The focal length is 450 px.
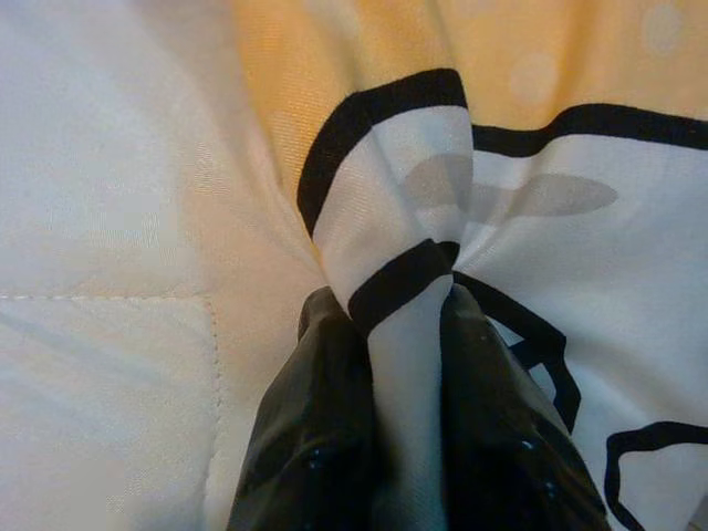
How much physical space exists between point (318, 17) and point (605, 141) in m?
0.061

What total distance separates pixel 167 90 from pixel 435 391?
0.273 ft

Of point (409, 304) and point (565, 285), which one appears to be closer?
point (409, 304)

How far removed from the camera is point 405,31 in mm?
74

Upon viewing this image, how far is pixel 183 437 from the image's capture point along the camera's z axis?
0.099 meters

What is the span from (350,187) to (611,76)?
0.062 meters

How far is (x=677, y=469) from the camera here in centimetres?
10.7

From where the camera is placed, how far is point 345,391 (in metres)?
0.062

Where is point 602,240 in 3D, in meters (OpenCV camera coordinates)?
(0.050, -0.005, 0.094)

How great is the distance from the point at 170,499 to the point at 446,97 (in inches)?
3.87

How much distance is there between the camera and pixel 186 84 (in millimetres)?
97

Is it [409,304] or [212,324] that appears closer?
[409,304]

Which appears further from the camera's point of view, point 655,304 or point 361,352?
point 655,304

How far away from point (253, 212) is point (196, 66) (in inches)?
1.31

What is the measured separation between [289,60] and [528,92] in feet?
0.165

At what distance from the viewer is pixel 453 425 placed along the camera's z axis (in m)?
0.061

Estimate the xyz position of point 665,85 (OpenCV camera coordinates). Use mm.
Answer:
(60, -35, 90)

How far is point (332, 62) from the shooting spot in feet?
0.233

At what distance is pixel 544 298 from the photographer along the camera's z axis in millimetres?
98

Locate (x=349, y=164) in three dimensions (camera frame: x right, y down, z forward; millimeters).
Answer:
(-2, -15, 68)

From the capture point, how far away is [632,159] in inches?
3.59
